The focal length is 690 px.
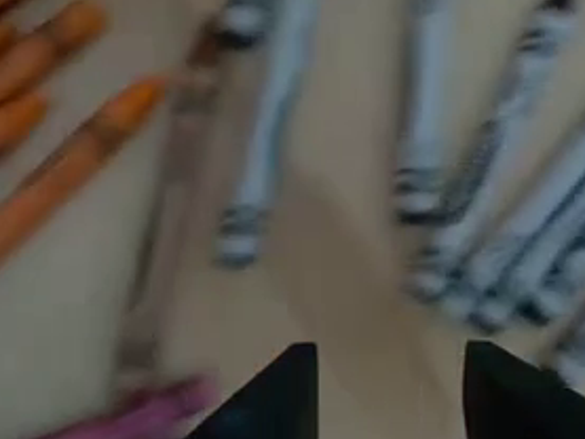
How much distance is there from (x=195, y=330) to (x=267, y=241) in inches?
1.10

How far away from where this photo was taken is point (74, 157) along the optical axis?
0.17 metres

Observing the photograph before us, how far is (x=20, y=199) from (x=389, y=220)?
8.9cm

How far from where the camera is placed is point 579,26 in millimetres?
178

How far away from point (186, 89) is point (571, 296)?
0.11m

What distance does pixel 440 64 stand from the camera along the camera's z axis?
174mm

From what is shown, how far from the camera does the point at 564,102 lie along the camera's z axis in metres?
0.18

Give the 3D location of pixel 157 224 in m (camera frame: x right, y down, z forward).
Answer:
(-0.032, 0.001, 0.168)

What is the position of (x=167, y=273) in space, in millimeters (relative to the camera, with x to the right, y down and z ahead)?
(-30, 13, 168)

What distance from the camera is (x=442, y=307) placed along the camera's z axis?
0.561 ft

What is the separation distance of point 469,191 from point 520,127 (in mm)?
23

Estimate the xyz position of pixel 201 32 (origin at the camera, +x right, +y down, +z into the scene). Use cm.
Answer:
(-2.2, -4.5, 17.0)

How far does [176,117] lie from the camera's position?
0.17 metres

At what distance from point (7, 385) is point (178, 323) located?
43 millimetres

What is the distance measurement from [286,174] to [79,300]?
5.9 centimetres

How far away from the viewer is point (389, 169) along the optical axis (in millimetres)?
173

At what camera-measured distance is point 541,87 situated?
17.5 cm

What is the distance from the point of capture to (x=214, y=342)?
169mm
